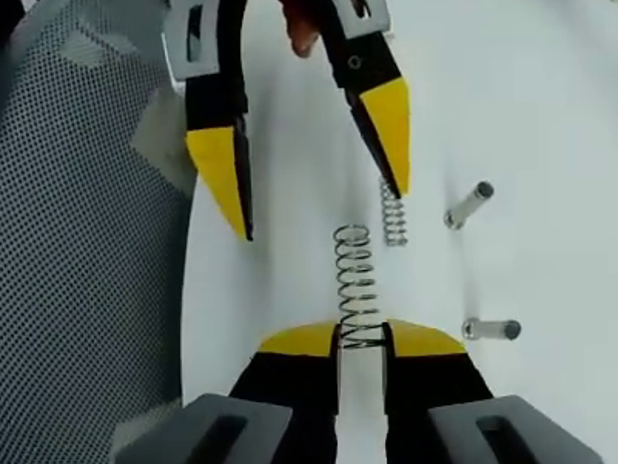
**Question:** how far is it the small steel spring @ (356, 265) to the spot at (230, 302)
**Answer:** Just about 0.092m.

**Question:** What depth does the camera see the spot at (481, 332) at?
**Answer:** Maybe 0.179m.

**Question:** Now find how far the spot at (592, 284) is from the spot at (481, 332).
**Answer:** Just about 0.129m.

